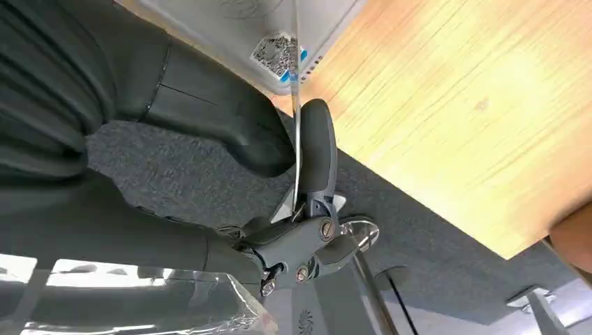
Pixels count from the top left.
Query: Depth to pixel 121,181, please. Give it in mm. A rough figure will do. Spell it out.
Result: one thousand one hundred twenty-two millimetres
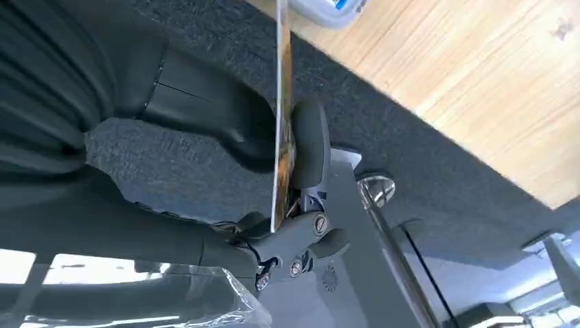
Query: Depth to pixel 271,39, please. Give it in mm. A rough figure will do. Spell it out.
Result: nine hundred fifty-six millimetres
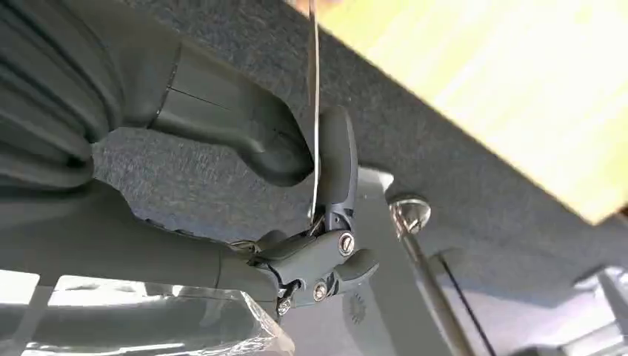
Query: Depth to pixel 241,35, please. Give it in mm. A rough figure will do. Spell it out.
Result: nine hundred fourteen millimetres
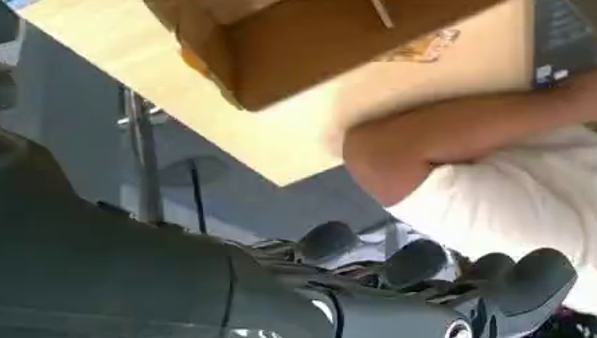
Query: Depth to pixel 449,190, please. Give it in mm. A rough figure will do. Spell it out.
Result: six hundred twenty-five millimetres
